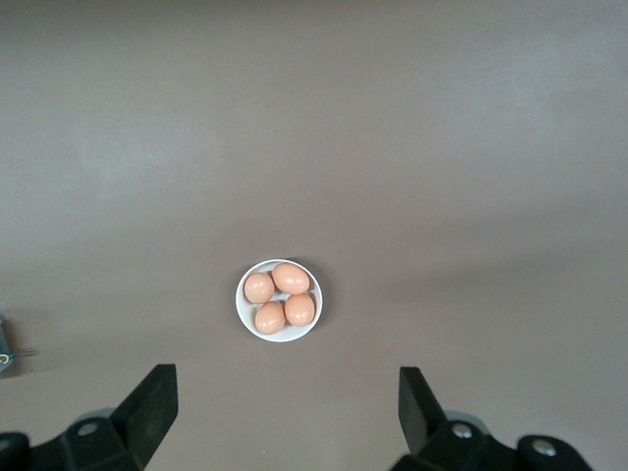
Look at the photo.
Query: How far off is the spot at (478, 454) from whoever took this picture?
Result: The spot at (478, 454) is at a depth of 0.096 m.
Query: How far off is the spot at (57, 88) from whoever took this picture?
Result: The spot at (57, 88) is at a depth of 0.526 m.
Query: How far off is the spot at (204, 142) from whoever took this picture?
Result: The spot at (204, 142) is at a depth of 0.535 m.
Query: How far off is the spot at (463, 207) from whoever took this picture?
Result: The spot at (463, 207) is at a depth of 0.545 m.
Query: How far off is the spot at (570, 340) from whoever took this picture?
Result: The spot at (570, 340) is at a depth of 0.573 m.
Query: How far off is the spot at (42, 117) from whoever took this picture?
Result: The spot at (42, 117) is at a depth of 0.532 m.
